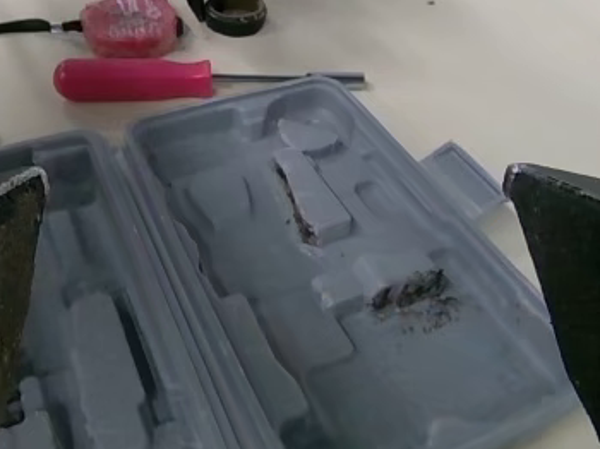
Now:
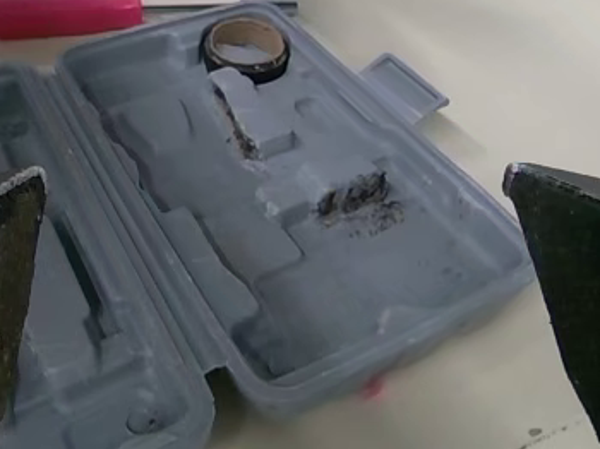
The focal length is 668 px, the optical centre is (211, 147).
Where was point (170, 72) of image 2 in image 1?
[235, 147]
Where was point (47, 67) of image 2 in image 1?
[117, 138]
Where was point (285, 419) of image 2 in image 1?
out of view
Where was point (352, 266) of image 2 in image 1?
[404, 366]
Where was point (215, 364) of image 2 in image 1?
out of view
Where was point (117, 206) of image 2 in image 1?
[176, 288]
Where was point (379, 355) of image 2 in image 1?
out of view
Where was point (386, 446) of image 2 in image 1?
out of view
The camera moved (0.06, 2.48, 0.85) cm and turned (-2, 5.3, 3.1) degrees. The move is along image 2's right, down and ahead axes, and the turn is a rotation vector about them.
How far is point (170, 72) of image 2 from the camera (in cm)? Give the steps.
In image 1: (235, 147)
Lens distortion: small
With the camera's turn undone = (235, 147) rotated by (2, -5.3, -3.1) degrees = (173, 124)
Shift in y = 124 - 72 = 52 px
Pixels from centre = 124 - 147 = -23 px
Depth = (focal length * move down - pixels from centre * move ahead) / shift = (668 * 2.48 - (-23) * 0.85) / 52 = (1656.64 - (-19.55)) / 52 = 1676.19 / 52 = 32.2 cm
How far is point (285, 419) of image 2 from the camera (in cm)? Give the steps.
In image 1: out of view, so can't triangulate
Depth by eye: about 20.0 cm
